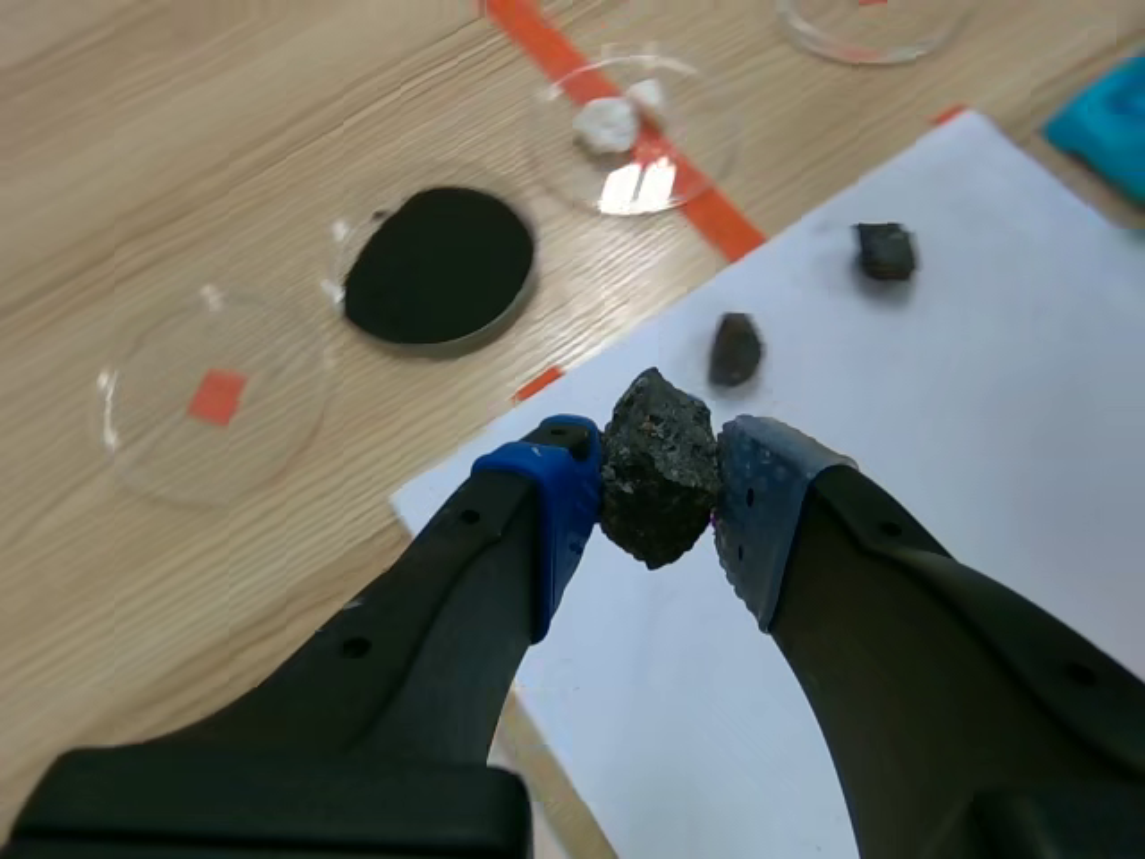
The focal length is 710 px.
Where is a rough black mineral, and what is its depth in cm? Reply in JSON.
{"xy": [662, 475], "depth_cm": 12.9}
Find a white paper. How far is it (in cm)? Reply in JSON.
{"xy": [984, 392], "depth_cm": 25.3}
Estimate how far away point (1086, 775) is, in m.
0.062
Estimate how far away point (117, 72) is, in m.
0.332
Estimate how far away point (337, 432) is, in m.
0.260
